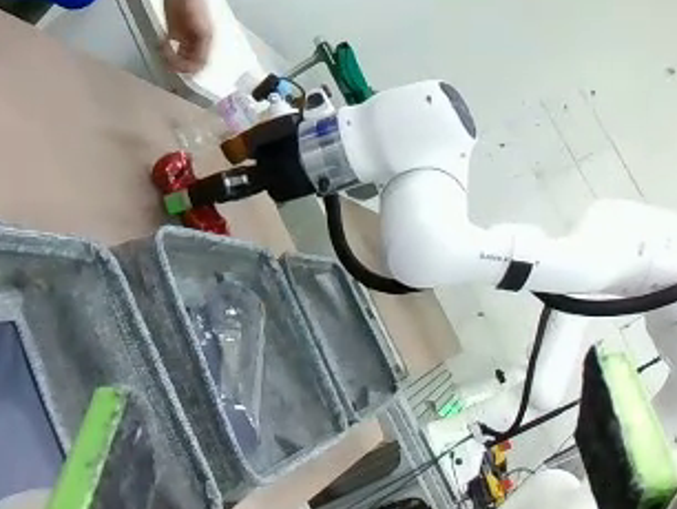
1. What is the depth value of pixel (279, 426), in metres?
0.84 m
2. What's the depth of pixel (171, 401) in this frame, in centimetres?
54 cm
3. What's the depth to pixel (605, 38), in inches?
144 in
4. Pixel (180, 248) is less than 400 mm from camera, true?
No
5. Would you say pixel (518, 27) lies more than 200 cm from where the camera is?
Yes
